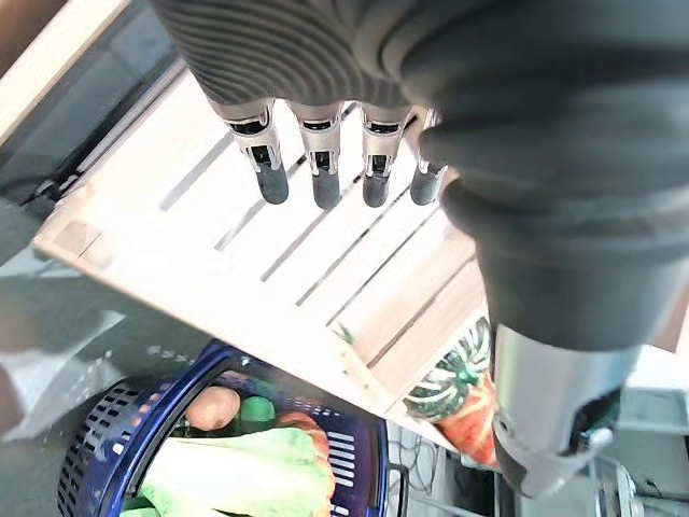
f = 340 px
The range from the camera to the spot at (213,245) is 379 millimetres.
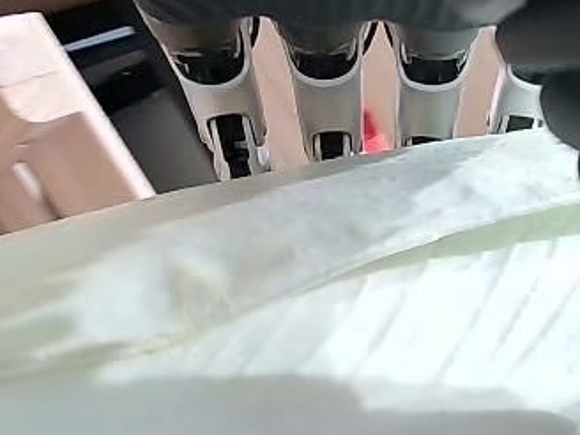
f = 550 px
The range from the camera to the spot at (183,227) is 118 millimetres.
